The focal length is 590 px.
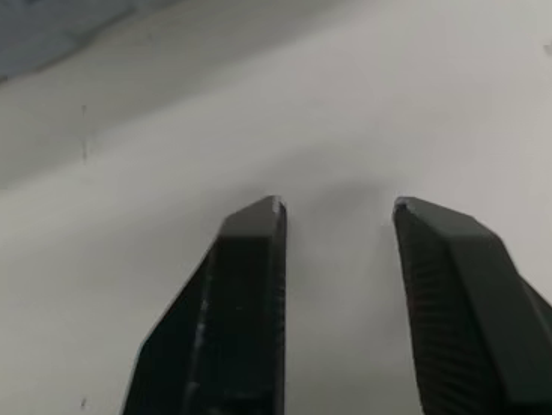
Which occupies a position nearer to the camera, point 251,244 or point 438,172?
point 251,244

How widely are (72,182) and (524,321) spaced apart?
80mm

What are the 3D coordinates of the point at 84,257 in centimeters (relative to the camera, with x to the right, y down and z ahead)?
(-3.4, 0.9, 10.8)

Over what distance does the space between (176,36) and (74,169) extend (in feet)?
0.101

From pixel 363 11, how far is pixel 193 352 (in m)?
0.073

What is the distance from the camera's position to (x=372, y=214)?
0.107 m

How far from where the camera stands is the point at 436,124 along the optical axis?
10.7cm

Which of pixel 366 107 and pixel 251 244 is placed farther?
pixel 366 107

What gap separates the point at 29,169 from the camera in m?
0.108

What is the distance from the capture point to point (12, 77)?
0.107 metres

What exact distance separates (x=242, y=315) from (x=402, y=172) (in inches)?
2.04

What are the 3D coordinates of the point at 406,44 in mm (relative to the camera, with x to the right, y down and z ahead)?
(24, -31, 108)

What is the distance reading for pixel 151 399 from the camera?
62 mm

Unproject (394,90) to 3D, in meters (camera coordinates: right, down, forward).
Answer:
(0.022, -0.022, 0.108)

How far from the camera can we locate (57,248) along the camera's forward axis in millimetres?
108

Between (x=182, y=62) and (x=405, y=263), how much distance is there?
54 mm

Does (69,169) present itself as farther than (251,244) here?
Yes

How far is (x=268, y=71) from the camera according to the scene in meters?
0.108

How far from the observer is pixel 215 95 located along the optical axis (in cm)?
10.8

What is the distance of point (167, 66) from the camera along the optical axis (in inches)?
4.26
